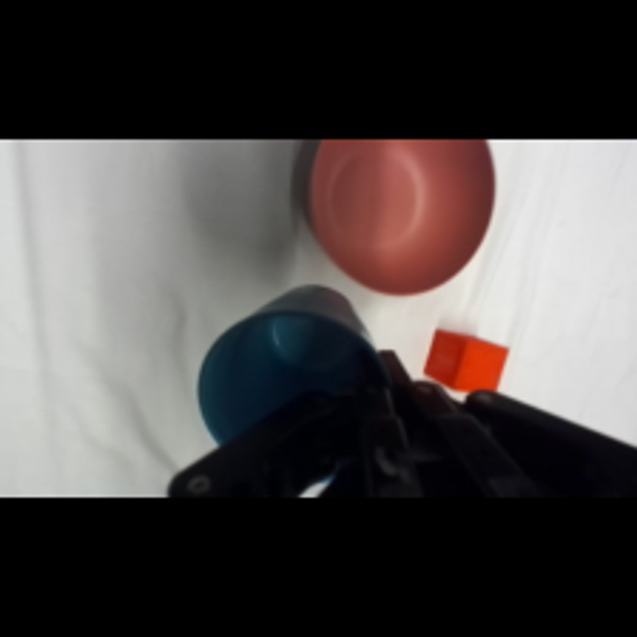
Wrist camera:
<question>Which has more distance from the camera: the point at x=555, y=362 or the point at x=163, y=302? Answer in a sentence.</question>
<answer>Of the two, the point at x=163, y=302 and the point at x=555, y=362, the farther is the point at x=555, y=362.</answer>
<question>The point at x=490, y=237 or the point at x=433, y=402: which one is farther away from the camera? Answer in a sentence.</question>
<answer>Depth comparison of the point at x=490, y=237 and the point at x=433, y=402: the farther is the point at x=490, y=237.</answer>
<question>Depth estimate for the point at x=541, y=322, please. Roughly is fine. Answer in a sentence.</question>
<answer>The range from the camera to the point at x=541, y=322 is 18 in.</answer>
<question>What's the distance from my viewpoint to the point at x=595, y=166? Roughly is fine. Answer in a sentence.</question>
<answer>From the viewpoint of this photo, the point at x=595, y=166 is 17 in away.</answer>
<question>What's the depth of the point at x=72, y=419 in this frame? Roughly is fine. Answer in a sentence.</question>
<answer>Relative to the camera, the point at x=72, y=419 sits at a depth of 12 in.</answer>
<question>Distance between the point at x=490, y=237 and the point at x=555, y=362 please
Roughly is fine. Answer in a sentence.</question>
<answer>Taking depth into account, the point at x=490, y=237 and the point at x=555, y=362 are 8 in apart.</answer>
